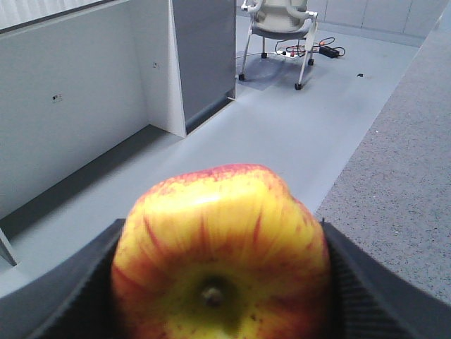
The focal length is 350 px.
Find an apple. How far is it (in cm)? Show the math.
Pixel: (221, 257)
Edge pixels: (115, 251), (327, 251)
Size in the image = 327 − 115 = 212 px
Real size ≈ 5.7 cm
Depth = focal length × real size / size in the image = 350 × 5.7 / 212 = 9.4 cm
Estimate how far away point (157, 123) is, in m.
2.387
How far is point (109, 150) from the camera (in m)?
2.201
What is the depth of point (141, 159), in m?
2.118
